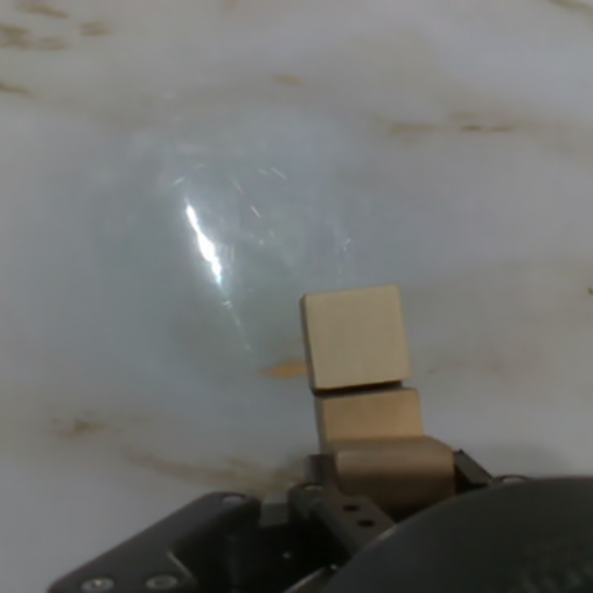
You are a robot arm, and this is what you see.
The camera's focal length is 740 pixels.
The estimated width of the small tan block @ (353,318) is 31 millimetres.
